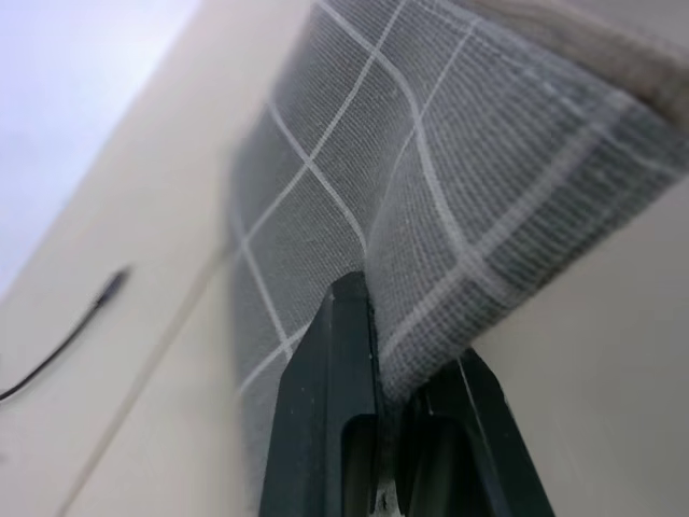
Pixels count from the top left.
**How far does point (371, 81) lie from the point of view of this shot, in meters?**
About 0.106 meters from the camera.

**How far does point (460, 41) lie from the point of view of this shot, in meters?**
About 0.070 meters from the camera.

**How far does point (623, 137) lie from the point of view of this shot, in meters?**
About 0.062 meters from the camera.

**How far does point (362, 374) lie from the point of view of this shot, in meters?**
About 0.060 meters from the camera.

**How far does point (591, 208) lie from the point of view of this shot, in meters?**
About 0.064 meters from the camera.

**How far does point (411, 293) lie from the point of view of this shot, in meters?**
About 0.064 meters from the camera.

